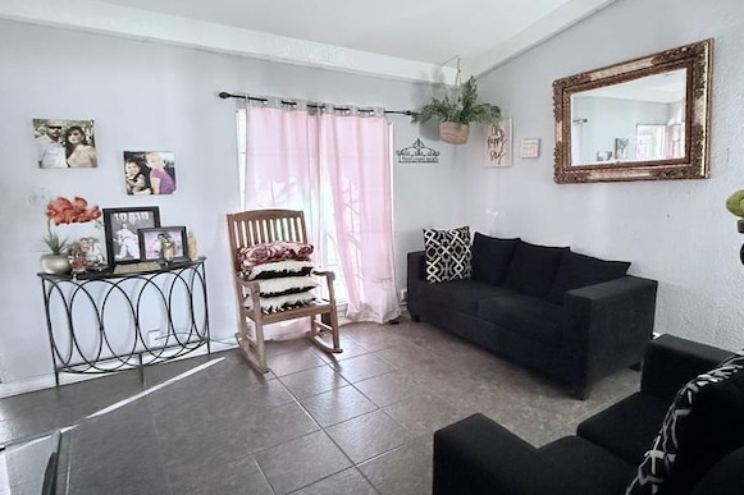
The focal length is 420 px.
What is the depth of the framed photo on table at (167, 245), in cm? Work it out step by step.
Opposite edges: (138, 245), (189, 245)
True size ≈ 34.9 cm
Size in the image = 189 - 138 = 51 px
Depth = focal length · true size / size in the image = 420 · 34.9 / 51 = 287.4 cm
